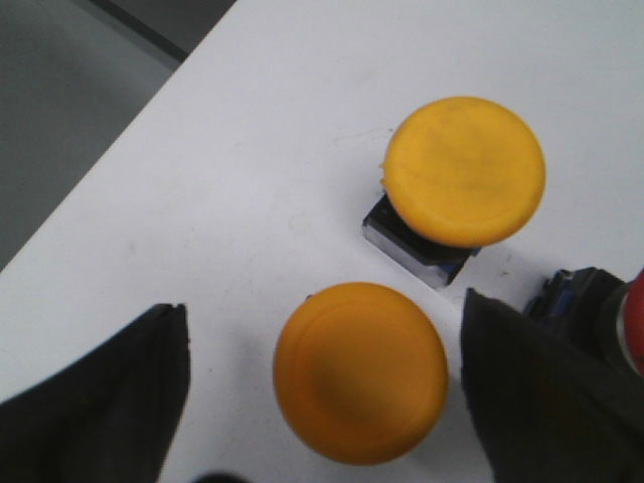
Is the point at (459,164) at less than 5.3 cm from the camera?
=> No.
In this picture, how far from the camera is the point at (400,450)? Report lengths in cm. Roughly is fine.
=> 10 cm.
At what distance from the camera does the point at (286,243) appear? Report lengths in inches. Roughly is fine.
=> 8 in.
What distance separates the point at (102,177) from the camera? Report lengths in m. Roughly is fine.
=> 0.20 m.
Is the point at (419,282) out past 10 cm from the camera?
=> Yes.
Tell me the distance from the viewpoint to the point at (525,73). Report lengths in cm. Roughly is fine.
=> 21 cm.
